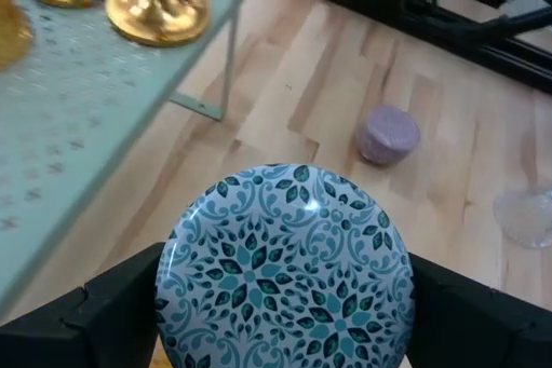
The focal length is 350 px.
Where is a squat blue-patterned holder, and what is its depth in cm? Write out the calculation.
Position in the image: (288, 274)
Opposite edges: (156, 276), (413, 276)
Size in pixels = 413 - 156 = 257 px
Actual size: about 6.1 cm
Depth = focal length * actual size / size in pixels = 350 * 6.1 / 257 = 8.3 cm
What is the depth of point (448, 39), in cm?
51.7
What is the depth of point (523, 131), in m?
0.47
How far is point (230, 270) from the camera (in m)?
0.08
